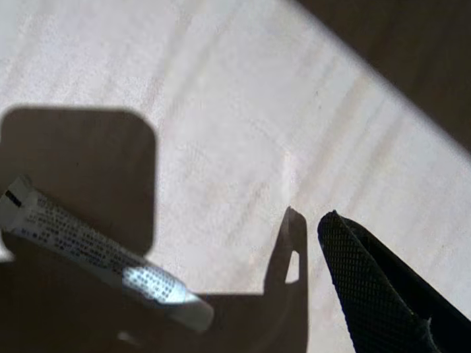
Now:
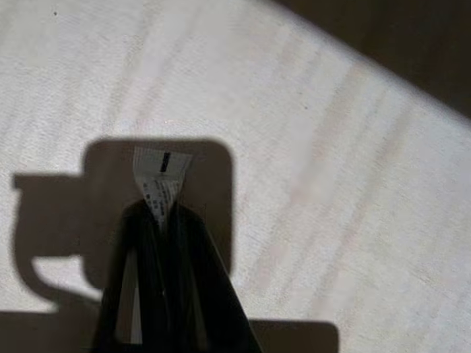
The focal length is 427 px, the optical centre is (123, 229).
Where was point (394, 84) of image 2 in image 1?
[391, 94]
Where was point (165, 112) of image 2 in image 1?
[199, 98]
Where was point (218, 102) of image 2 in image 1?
[246, 94]
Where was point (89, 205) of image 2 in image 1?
[121, 180]
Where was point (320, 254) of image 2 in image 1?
hidden
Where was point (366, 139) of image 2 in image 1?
[364, 140]
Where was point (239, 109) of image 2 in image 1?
[263, 102]
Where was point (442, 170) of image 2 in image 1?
[420, 172]
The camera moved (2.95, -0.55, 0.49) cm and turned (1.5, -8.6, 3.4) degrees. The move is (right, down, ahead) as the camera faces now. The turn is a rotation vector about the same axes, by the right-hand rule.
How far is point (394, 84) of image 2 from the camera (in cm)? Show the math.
In image 1: (391, 94)
Lens distortion: small
Corrected for the turn = (391, 94) rotated by (-1.5, 8.6, -3.4) degrees = (478, 72)
Shift in x = 478 - 394 = 84 px
Pixels from centre = 478 - 123 = 355 px
Depth = (focal length * move right - pixels from centre * move ahead) / shift = (427 * 2.95 - 355 * 0.49) / 84 = (1259.65 - 173.95) / 84 = 1085.7 / 84 = 12.9 cm
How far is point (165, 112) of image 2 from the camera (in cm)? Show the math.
In image 1: (199, 98)
Lens distortion: small
Corrected for the turn = (199, 98) rotated by (-1.5, 8.6, -3.4) degrees = (259, 99)
Shift in x = 259 - 165 = 94 px
Pixels from centre = 259 - 123 = 136 px
Depth = (focal length * move right - pixels from centre * move ahead) / shift = (427 * 2.95 - 136 * 0.49) / 94 = (1259.65 - 66.64) / 94 = 1193.01 / 94 = 12.7 cm
